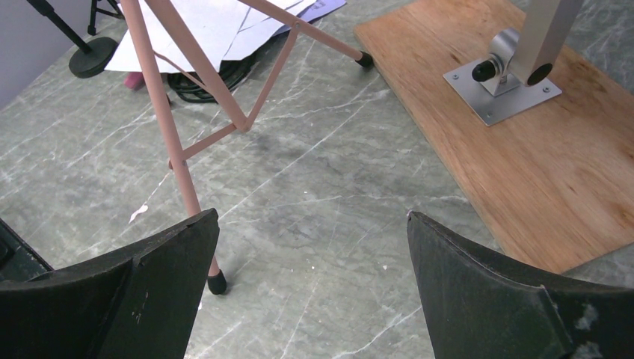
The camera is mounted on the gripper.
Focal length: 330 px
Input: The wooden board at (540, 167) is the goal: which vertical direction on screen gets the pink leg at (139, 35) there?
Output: Down.
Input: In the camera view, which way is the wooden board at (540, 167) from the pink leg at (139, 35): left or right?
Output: Right.
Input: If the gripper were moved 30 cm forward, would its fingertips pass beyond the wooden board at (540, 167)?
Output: Yes.
